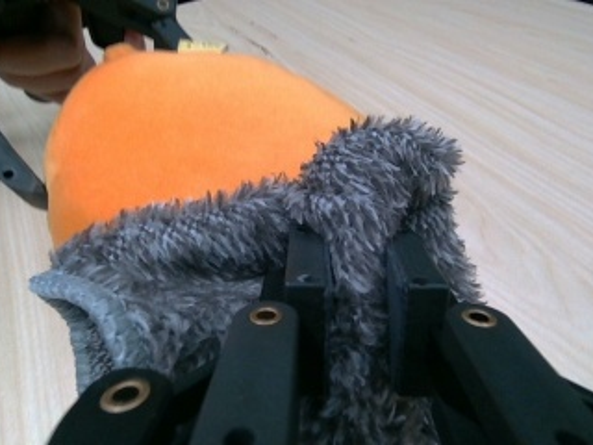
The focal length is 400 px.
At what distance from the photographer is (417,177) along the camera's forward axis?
0.088 meters

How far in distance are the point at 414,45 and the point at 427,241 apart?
34.6 centimetres

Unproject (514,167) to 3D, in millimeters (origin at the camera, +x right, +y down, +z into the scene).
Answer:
(136, -34, 247)

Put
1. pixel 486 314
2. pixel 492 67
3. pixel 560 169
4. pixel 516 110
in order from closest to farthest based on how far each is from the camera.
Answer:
pixel 486 314 < pixel 560 169 < pixel 516 110 < pixel 492 67

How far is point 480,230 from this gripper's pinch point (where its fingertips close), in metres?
0.133

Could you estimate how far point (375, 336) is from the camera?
0.265 feet

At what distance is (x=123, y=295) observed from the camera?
0.083 metres

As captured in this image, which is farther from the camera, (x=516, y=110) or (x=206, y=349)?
(x=516, y=110)

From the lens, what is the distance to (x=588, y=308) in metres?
0.177

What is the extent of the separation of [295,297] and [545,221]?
199 millimetres

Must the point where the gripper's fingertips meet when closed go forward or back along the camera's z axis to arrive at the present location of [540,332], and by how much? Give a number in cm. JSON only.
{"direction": "forward", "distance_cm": 5.9}

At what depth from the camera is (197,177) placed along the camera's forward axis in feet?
0.331

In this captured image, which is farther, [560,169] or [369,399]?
[560,169]

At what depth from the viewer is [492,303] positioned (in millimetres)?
182

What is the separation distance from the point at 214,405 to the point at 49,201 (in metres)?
0.123

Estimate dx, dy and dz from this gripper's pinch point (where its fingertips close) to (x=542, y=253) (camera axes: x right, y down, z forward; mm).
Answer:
(113, 7, 88)

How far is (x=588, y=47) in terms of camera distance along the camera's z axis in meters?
0.356

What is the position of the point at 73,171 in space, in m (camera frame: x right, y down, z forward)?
(-0.072, -0.016, 0.131)

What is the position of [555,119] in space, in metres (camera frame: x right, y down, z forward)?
(0.185, -0.074, 0.281)

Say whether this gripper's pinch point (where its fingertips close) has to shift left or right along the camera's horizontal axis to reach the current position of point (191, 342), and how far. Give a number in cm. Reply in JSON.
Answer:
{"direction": "left", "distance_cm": 3.3}

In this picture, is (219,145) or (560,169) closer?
(219,145)

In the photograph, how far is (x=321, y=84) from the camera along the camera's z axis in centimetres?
33.6

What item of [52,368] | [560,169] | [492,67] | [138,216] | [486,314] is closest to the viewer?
[486,314]

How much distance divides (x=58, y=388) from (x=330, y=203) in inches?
6.16

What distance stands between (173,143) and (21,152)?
25.7cm

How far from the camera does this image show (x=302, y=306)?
71 millimetres

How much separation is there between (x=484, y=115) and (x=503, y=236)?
0.396 feet
